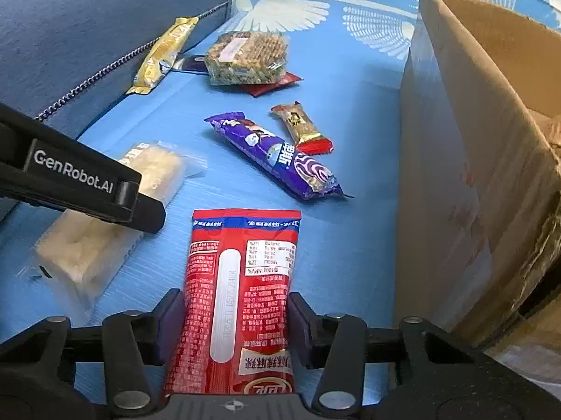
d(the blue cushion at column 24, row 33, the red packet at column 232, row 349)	27.1 centimetres
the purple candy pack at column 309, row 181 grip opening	2.4 centimetres
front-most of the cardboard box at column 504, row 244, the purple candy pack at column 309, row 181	The cardboard box
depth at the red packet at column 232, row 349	13.2 centimetres
